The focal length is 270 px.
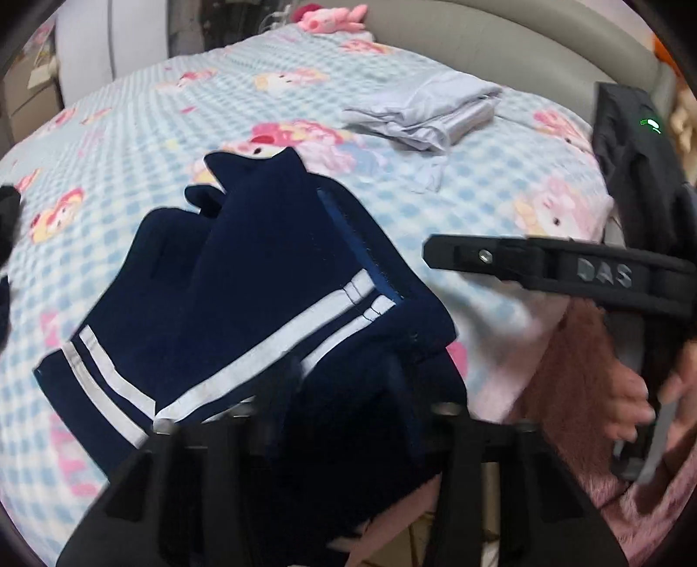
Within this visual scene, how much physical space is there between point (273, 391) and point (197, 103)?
74.4 cm

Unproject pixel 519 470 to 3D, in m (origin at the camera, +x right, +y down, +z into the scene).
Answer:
(0.046, 0.048, 0.046)

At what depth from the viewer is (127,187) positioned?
0.849 feet

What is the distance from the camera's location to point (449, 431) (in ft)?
0.21

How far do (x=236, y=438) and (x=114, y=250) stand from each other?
0.835 feet

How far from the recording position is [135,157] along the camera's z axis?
30.7cm

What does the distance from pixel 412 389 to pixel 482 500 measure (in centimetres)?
4.8

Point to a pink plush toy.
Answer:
(330,17)

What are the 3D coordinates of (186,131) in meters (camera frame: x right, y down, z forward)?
(-0.302, -0.299, 0.386)

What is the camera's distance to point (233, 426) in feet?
0.21

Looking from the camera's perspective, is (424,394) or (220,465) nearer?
(220,465)

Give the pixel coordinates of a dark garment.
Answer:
(631, 165)

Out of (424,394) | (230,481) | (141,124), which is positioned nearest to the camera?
(230,481)

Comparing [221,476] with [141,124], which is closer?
[221,476]

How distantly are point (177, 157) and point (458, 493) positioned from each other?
1.546 feet

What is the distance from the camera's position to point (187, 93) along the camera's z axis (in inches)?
21.52

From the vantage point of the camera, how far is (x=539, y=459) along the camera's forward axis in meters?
0.05

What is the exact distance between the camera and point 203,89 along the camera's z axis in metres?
0.58

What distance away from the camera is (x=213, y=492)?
0.137ft
